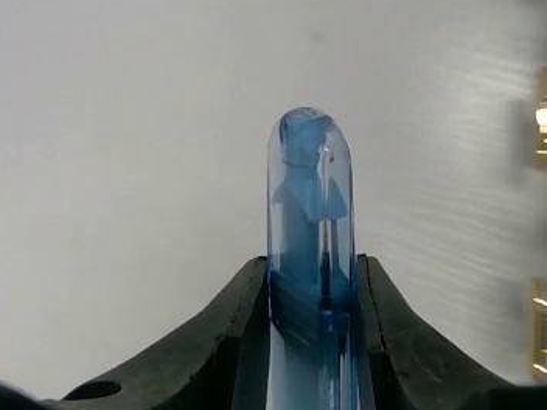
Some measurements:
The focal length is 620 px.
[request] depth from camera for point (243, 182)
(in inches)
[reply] 11.1 inches.
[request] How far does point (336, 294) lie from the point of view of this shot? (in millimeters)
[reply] 126 millimeters.
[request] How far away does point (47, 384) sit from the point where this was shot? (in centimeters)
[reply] 30.6 centimeters.
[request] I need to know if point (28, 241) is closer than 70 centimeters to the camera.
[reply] Yep.
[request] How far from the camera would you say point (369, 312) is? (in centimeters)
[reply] 10.7 centimeters.
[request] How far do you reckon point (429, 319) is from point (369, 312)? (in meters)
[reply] 0.163 meters.
